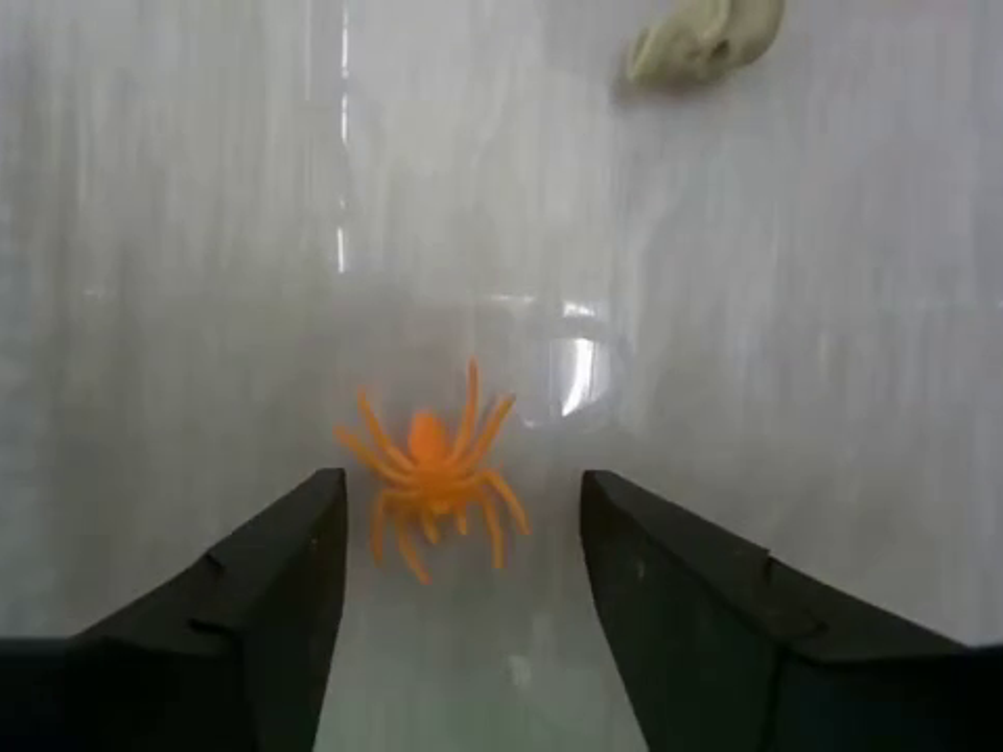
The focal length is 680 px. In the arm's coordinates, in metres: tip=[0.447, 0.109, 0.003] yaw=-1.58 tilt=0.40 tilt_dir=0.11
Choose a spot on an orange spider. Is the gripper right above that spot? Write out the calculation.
Orange spider: at (431, 471)
Where the gripper would land: (467, 500)
Offset right in the image ≈ -0.006 m
Offset up in the image ≈ 0.005 m
Image right, in the arm's axes = (cos(yaw), sin(yaw)) = (cos(-1.58), sin(-1.58)) = (-0.009, -1.000)
Image up, in the arm's axes = (-sin(yaw), cos(yaw)) = (1.000, -0.009)
Move = offset right × image right + offset up × image up = -0.006 × (-0.009, -1.000) + 0.005 × (1.000, -0.009) = (0.005, 0.006) m
Target = tip + move = (0.447, 0.109) + (0.005, 0.006) = (0.452, 0.115) m
Length of the move = √(0.005² + 0.006²) = 0.008 m
Lined up (within 0.02 m)? 0.008 < 0.02, so yes
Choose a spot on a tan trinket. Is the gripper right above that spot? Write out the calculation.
Tan trinket: at (696, 42)
Where the gripper would land: (467, 500)
Offset right in the image ≈ 0.035 m
Offset up in the image ≈ 0.070 m
Image right, in the arm's axes = (cos(yaw), sin(yaw)) = (cos(-1.58), sin(-1.58)) = (-0.009, -1.000)
Image up, in the arm's axes = (-sin(yaw), cos(yaw)) = (1.000, -0.009)
Move = offset right × image right + offset up × image up = 0.035 × (-0.009, -1.000) + 0.070 × (1.000, -0.009) = (0.070, -0.036) m
Target = tip + move = (0.447, 0.109) + (0.070, -0.036) = (0.517, 0.073) m
Length of the move = √(0.070² + (-0.036)²) = 0.079 m
Lined up (within 0.02 m)? 0.079 ≥ 0.02, so no
